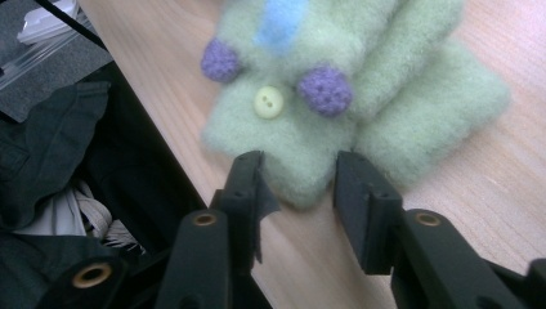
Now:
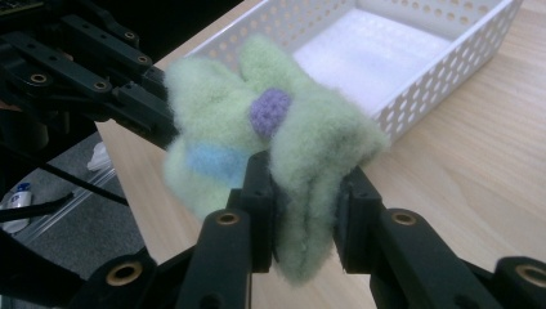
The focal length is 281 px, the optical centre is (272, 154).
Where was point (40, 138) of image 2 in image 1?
out of view
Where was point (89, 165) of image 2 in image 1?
[20, 36]
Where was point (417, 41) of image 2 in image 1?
out of view
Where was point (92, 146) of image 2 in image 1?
[21, 15]
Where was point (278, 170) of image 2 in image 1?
moved
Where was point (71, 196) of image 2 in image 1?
[1, 72]
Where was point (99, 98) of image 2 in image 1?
moved
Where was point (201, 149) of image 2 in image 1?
moved
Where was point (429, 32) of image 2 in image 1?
out of view
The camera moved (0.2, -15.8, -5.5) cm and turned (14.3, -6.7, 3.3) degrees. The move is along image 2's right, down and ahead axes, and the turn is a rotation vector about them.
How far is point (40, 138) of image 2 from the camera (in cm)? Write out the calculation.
In image 1: out of view, so can't triangulate
Depth ≈ 19.5 cm
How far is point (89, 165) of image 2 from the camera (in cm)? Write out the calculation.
In image 1: (20, 36)
Lens distortion: small
With the camera's turn undone = (20, 36) rotated by (-14.3, 6.7, -3.3) degrees = (83, 130)
Disparity in y = 130 − 165 = -35 px
Pixels from centre = 130 − 154 = -24 px
Depth = (focal length × move down − pixels from centre × move ahead) ÷ disparity = (281 × (-15.8) − (-24) × (-5.5)) ÷ (-35) = (-4439.8 − 132) ÷ (-35) = -4571.8 ÷ (-35) = 130.6 cm
